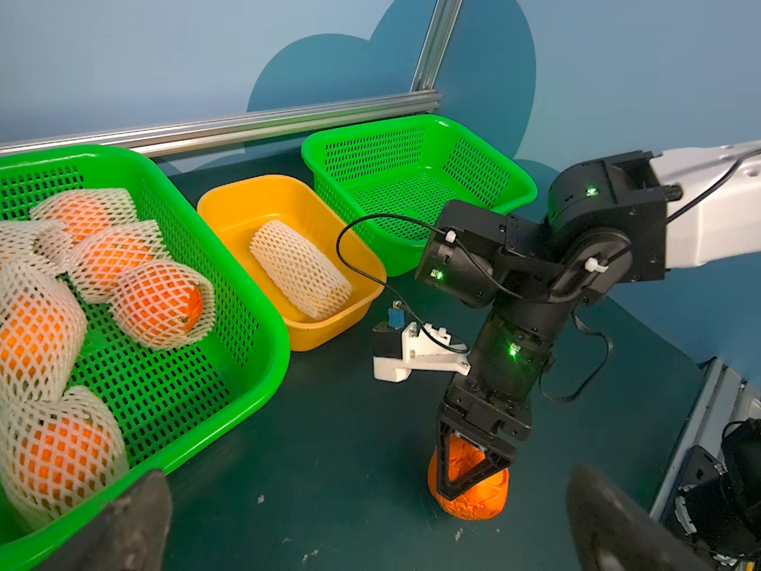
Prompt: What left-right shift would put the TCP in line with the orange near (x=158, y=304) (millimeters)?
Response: left: 196 mm

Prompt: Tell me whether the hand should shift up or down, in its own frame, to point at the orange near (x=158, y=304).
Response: down

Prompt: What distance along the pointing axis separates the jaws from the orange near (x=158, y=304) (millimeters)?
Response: 241 mm

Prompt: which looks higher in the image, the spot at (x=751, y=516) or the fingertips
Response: the fingertips

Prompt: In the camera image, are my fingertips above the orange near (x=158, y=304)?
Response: no

